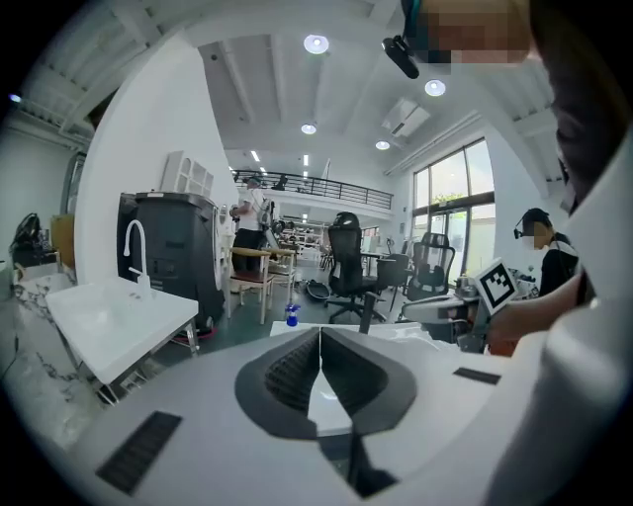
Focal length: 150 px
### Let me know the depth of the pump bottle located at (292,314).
Approx. 0.37 m

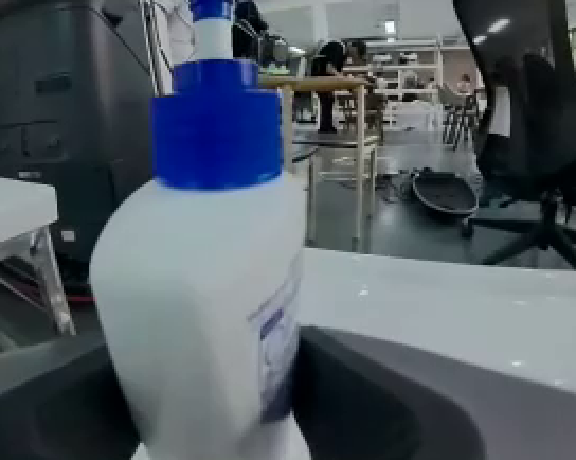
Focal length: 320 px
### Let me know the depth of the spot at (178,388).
Approx. 0.07 m

